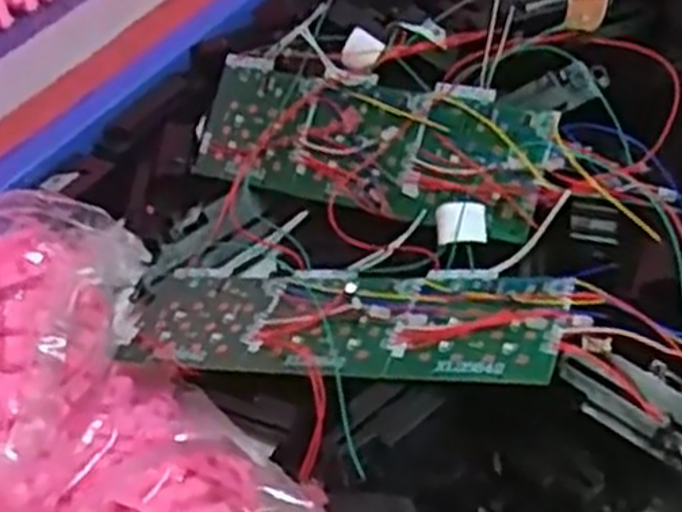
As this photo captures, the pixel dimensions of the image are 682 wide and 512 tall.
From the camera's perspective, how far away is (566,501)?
16.77 inches

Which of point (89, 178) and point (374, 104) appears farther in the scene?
point (89, 178)

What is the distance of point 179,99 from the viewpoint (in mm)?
669

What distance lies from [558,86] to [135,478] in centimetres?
28.4

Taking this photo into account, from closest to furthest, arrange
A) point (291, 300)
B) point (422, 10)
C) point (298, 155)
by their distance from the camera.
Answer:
point (291, 300) → point (298, 155) → point (422, 10)

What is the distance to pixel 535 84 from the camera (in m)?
0.514

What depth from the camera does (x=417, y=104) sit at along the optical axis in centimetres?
52.9

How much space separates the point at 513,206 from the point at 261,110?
6.92 inches

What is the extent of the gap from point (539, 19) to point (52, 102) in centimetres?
32.2

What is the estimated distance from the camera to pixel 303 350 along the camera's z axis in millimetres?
461

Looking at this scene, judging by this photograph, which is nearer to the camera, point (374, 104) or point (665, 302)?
point (665, 302)

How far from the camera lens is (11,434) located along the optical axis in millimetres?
377

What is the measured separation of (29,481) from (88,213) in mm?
157

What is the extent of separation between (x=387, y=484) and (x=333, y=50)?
0.879 feet

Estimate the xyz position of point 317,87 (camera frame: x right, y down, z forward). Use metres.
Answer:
(-0.013, -0.096, 0.568)

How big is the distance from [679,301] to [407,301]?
0.122 meters

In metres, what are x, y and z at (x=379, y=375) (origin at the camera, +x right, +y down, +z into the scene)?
(0.017, 0.052, 0.433)

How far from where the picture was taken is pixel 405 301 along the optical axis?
46.6cm

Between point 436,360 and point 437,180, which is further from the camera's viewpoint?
point 437,180

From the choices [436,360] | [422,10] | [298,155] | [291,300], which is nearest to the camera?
[436,360]

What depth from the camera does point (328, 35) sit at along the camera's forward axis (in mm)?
576

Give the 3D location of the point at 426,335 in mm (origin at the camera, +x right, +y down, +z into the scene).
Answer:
(38, 35, 444)

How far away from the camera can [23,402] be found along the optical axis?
39.3 centimetres
